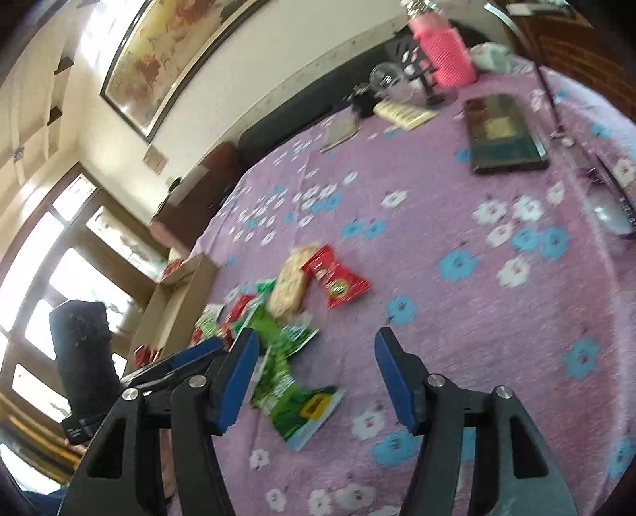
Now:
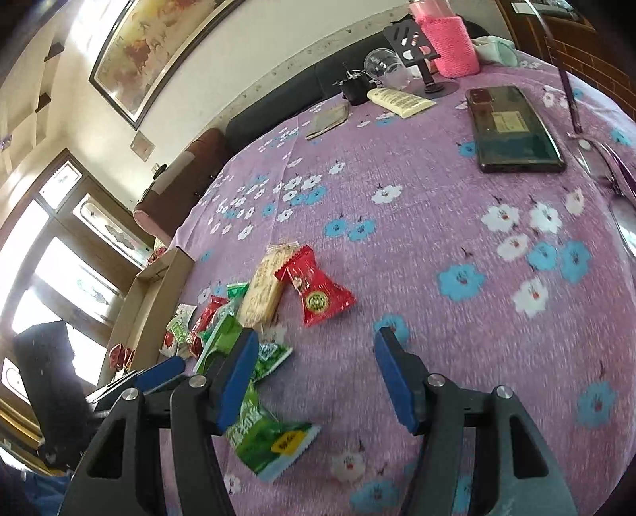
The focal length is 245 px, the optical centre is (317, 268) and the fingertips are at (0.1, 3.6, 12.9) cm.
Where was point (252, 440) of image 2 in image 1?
[285, 404]
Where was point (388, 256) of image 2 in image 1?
[397, 249]
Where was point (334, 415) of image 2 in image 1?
[355, 381]
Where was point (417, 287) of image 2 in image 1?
[421, 272]
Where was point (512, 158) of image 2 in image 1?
[501, 161]
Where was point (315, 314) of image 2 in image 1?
[337, 298]
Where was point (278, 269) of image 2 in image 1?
[302, 265]
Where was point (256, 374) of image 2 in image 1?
[286, 352]
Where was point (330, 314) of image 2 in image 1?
[350, 298]
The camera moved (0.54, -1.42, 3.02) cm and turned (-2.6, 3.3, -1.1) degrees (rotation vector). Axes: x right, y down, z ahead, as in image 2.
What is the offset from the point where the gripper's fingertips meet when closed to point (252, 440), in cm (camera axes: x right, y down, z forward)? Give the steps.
In image 1: (285, 404)
Lens distortion: too large to triangulate
Estimated depth ≈ 9.8 cm
Right of the camera ≈ -3.3 cm
Down from the camera ≈ 8.8 cm
From the fingertips = (right, down, depth) - fingertips = (-3.3, 8.8, 9.8) - (0.1, 3.6, 12.9) = (-3.4, 5.2, -3.1) cm
Would the fingertips close on that exact spot? no
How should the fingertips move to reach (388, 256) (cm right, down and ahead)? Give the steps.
In image 1: (397, 249)
Lens distortion: small
With the camera's turn undone = (397, 249) rotated by (2.6, -3.3, 1.1) degrees = (382, 240)
Parallax in y = 240 - 256 = -16 px
Pixels from centre = 240 - 268 = -28 px
Depth = (focal length * move down - pixels from centre * move ahead) / parallax = (245 * (-1.42) - (-28) * 3.02) / (-16) = (-347.9 - (-84.56)) / (-16) = -263.34 / (-16) = 16.5 cm
Right of the camera ≈ 5.0 cm
Down from the camera ≈ -0.8 cm
From the fingertips = (right, down, depth) - fingertips = (5.0, -0.8, 16.5) - (0.1, 3.6, 12.9) = (4.9, -4.4, 3.6) cm
Would the fingertips close on that exact spot? no
